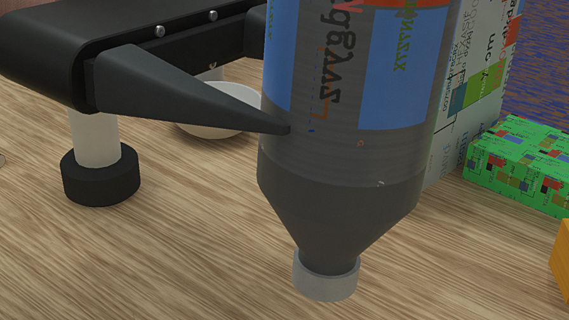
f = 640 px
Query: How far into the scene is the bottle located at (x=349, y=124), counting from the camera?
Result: 21.3 centimeters
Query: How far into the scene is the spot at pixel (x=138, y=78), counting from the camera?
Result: 23.3 centimeters
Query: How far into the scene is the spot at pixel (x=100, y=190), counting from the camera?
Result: 55.7 centimeters
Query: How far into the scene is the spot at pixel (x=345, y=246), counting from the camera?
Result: 25.0 centimeters
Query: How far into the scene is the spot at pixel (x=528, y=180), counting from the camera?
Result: 58.0 centimeters
